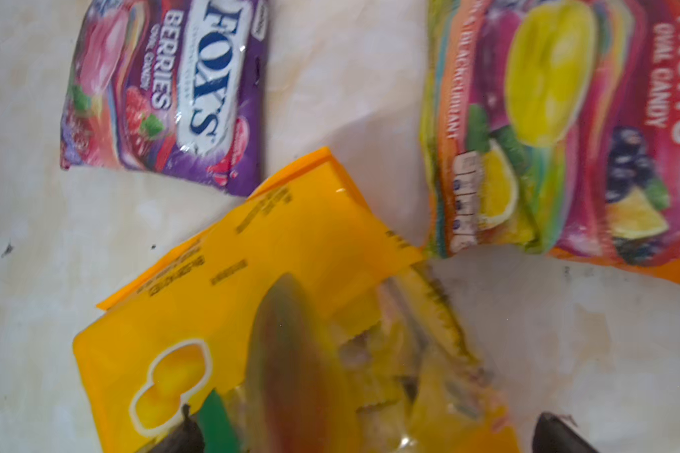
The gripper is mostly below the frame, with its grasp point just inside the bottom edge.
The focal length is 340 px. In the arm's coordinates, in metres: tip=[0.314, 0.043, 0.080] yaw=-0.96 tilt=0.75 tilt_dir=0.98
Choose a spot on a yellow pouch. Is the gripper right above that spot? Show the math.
Yellow pouch: at (315, 269)
Where the gripper would land: (374, 423)
Gap right in the picture ≈ -0.020 m
Gap up in the picture ≈ 0.046 m
Picture right, in the arm's axes = (cos(yaw), sin(yaw)) = (cos(-0.96), sin(-0.96)) = (0.574, -0.819)
Picture up, in the arm's axes = (-sin(yaw), cos(yaw)) = (0.819, 0.574)
Move = gap right * picture right + gap up * picture up = -0.020 * (0.574, -0.819) + 0.046 * (0.819, 0.574) = (0.026, 0.043) m
Target = tip + move = (0.314, 0.043) + (0.026, 0.043) = (0.340, 0.086) m
Distance to move = sqrt(0.026^2 + 0.043^2) = 0.050 m
Lined up (within 0.02 m)? 0.050 >= 0.02, so no
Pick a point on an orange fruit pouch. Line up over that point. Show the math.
Orange fruit pouch: at (629, 124)
Where the gripper would land: (374, 423)
Gap right in the picture ≈ 0.087 m
Gap up in the picture ≈ 0.091 m
Picture right, in the arm's axes = (cos(yaw), sin(yaw)) = (cos(-0.96), sin(-0.96)) = (0.574, -0.819)
Picture up, in the arm's axes = (-sin(yaw), cos(yaw)) = (0.819, 0.574)
Move = gap right * picture right + gap up * picture up = 0.087 * (0.574, -0.819) + 0.091 * (0.819, 0.574) = (0.124, -0.019) m
Target = tip + move = (0.314, 0.043) + (0.124, -0.019) = (0.438, 0.024) m
Distance to move = sqrt(0.124^2 + (-0.019)^2) = 0.125 m
Lined up to begin with (within 0.02 m)? 0.125 >= 0.02, so no
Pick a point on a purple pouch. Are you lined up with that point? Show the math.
Purple pouch: at (170, 76)
Where the gripper would land: (374, 423)
Gap right in the picture ≈ -0.126 m
Gap up in the picture ≈ 0.158 m
Picture right, in the arm's axes = (cos(yaw), sin(yaw)) = (cos(-0.96), sin(-0.96)) = (0.574, -0.819)
Picture up, in the arm's axes = (-sin(yaw), cos(yaw)) = (0.819, 0.574)
Move = gap right * picture right + gap up * picture up = -0.126 * (0.574, -0.819) + 0.158 * (0.819, 0.574) = (0.057, 0.194) m
Target = tip + move = (0.314, 0.043) + (0.057, 0.194) = (0.371, 0.237) m
Distance to move = sqrt(0.057^2 + 0.194^2) = 0.202 m
Lined up (within 0.02 m)? 0.202 >= 0.02, so no
